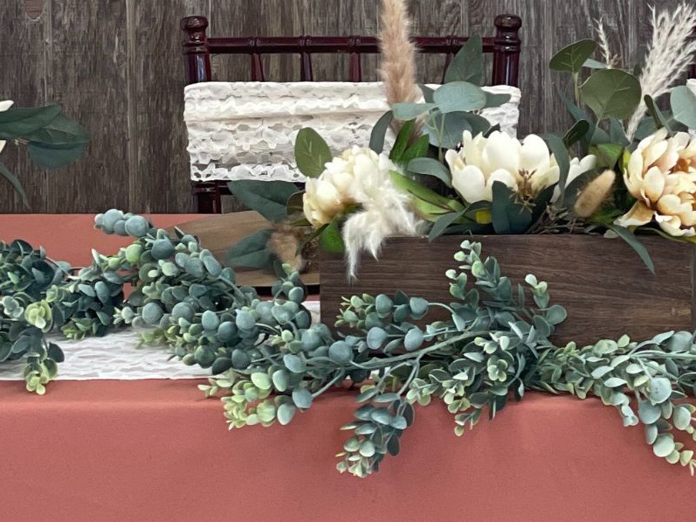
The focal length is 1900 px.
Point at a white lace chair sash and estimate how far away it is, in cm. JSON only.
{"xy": [276, 121], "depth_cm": 258.2}
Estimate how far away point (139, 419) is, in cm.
154.5
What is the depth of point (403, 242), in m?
1.570
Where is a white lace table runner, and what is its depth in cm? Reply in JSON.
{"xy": [155, 362], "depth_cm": 163.6}
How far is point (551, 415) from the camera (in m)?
1.536
